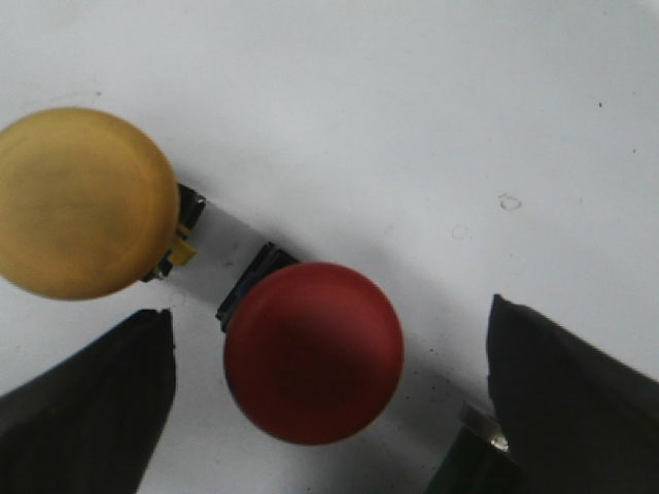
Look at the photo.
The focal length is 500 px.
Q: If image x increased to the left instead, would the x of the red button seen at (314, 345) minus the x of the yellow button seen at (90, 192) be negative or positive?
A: negative
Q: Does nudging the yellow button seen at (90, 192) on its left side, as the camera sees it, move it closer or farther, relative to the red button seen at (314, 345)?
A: closer
